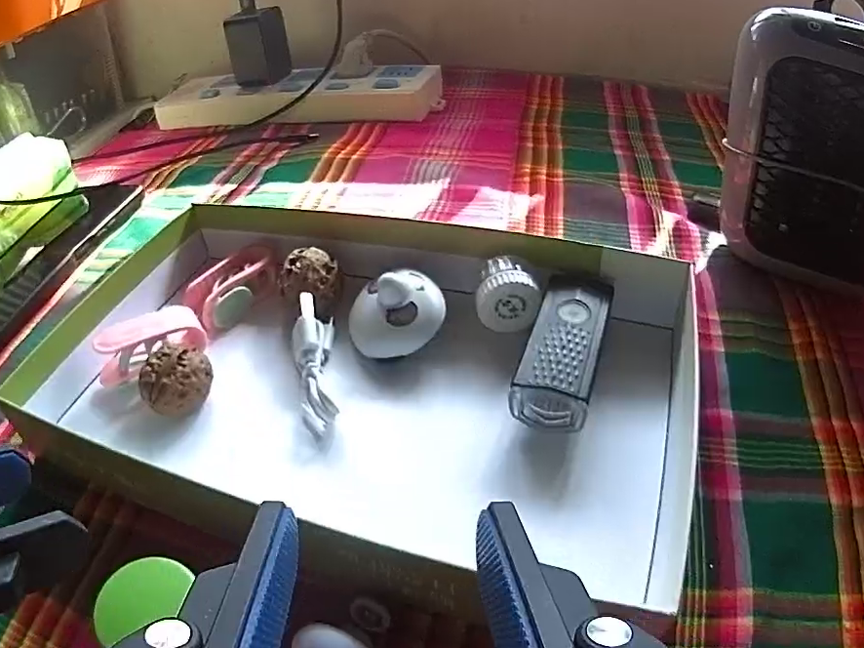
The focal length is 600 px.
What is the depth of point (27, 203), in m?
0.349
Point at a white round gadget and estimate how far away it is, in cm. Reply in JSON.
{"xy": [507, 297], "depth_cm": 22.6}
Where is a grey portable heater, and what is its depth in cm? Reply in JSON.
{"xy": [843, 125], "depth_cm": 18.2}
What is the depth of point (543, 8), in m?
0.447
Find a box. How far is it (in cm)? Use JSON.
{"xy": [425, 442], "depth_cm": 20.7}
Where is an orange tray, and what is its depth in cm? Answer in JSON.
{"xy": [3, 1], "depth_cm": 37.1}
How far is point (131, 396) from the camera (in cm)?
23.8
